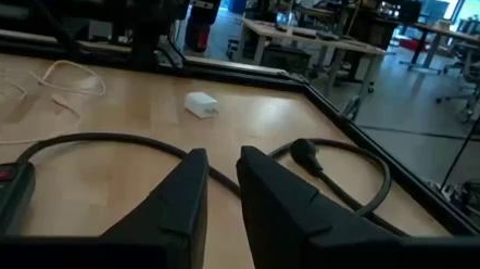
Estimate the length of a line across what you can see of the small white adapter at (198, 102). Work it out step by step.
Actual size ≈ 6.2 cm
Edge pixels: (185, 96), (217, 112)
Size in pixels = √((217 - 185)² + (112 - 96)²) = 36 px
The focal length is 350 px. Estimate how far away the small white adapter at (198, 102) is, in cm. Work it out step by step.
Depth = focal length · actual size / size in pixels = 350 · 6.2 / 36 = 60.3 cm
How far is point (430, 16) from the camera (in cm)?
534.0
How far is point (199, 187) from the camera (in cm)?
7.7
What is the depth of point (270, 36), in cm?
280.1
